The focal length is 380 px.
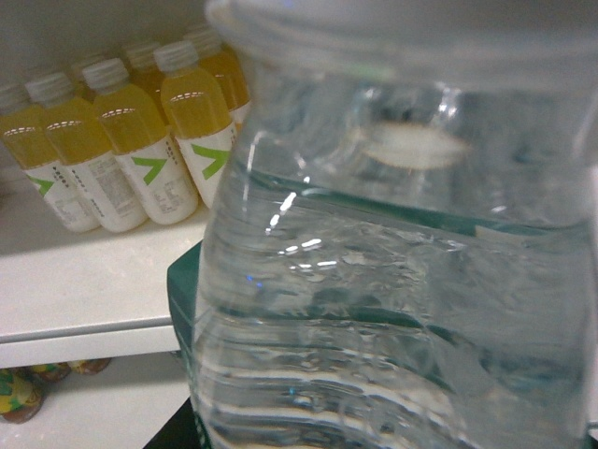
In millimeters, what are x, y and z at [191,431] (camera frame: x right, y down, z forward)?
(-26, 44, 83)

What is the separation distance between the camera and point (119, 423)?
600mm

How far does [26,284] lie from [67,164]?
147 mm

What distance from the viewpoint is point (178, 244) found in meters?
0.417

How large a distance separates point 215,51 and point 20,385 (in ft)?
2.081

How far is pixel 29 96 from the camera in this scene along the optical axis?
1.318 feet

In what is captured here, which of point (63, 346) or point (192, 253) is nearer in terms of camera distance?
point (192, 253)

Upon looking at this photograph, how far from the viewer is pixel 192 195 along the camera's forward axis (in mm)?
444

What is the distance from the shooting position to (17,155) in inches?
16.42

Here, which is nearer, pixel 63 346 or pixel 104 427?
pixel 63 346

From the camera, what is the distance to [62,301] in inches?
15.10

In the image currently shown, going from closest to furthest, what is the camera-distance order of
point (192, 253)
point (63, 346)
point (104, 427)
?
point (192, 253) → point (63, 346) → point (104, 427)

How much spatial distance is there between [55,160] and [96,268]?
5.29 inches

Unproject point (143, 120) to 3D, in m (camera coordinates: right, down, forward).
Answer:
(-0.169, -0.119, 0.385)

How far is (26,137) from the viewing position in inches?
16.01

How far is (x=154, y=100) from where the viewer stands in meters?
0.398

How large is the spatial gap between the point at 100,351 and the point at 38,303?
0.330ft
